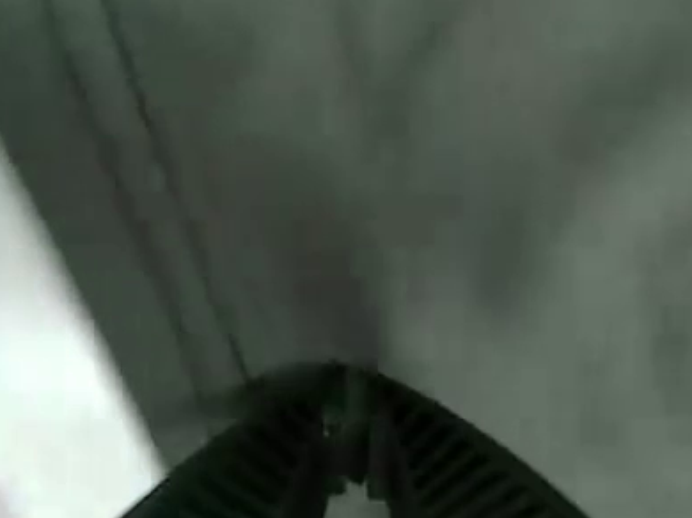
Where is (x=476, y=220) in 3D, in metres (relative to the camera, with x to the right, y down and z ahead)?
(0.020, -0.006, 0.121)

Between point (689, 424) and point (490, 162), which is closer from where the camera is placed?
point (490, 162)

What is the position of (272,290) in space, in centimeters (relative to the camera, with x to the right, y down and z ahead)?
(-1.1, 0.5, 12.4)

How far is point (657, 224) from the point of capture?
0.122 metres

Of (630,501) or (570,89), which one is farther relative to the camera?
(630,501)

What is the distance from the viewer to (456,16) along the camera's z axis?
108mm

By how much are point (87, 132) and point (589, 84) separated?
0.069m

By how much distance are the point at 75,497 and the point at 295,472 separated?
61 millimetres

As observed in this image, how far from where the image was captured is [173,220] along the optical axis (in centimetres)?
11.7

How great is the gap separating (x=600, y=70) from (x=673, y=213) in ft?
0.087

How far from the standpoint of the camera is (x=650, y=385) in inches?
5.39

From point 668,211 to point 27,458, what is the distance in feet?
0.373

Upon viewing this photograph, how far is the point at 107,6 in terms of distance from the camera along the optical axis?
4.11 inches

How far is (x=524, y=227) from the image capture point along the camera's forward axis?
0.122m

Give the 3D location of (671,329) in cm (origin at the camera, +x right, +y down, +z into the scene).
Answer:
(5.5, 1.2, 13.2)

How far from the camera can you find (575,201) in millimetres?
120

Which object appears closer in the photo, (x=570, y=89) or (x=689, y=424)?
(x=570, y=89)

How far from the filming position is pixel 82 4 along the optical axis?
10.4 centimetres

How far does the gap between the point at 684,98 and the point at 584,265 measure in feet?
0.095

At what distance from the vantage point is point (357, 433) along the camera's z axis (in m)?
0.116

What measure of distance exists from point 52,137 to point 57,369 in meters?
0.040
